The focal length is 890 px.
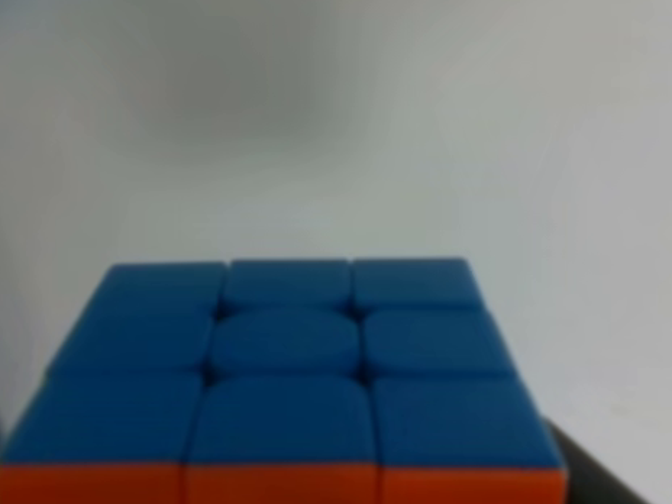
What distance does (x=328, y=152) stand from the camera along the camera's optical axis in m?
0.253

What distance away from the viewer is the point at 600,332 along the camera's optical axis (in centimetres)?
25.7

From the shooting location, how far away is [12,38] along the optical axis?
0.819ft

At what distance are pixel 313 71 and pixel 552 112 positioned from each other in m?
0.068

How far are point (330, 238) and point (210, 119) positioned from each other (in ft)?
0.156

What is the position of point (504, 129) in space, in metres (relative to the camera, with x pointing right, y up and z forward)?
(0.047, 0.034, 0.251)

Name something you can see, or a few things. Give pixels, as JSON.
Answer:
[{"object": "cube", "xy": [278, 438]}]

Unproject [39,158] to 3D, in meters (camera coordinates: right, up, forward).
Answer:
(-0.083, 0.026, 0.254)

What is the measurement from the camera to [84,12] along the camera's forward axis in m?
0.249

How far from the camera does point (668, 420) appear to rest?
0.855 ft

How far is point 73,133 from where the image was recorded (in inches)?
9.95

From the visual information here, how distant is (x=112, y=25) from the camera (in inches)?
9.80

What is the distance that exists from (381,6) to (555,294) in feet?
0.311

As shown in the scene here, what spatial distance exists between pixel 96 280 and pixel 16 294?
23 mm

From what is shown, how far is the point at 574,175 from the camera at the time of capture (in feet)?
0.828
